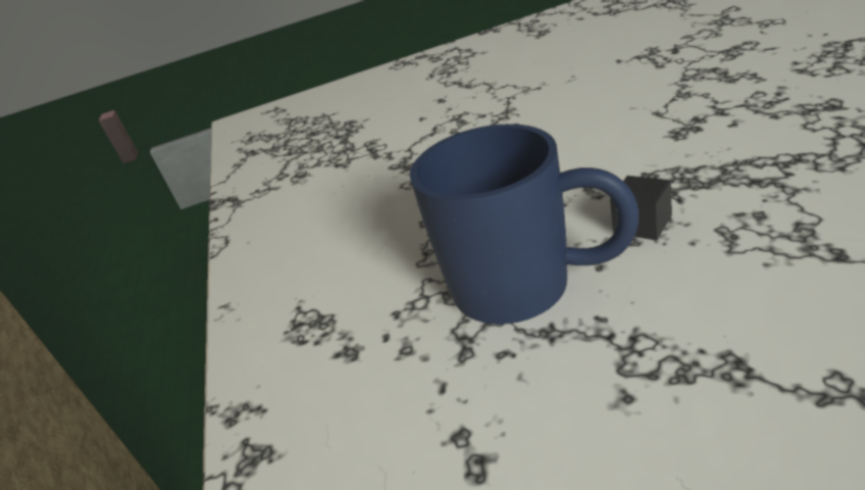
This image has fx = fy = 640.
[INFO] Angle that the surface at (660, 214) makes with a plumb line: 0°
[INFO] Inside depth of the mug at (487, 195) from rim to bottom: 0.076 meters
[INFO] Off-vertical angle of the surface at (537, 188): 0°
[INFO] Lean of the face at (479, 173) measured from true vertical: 2°
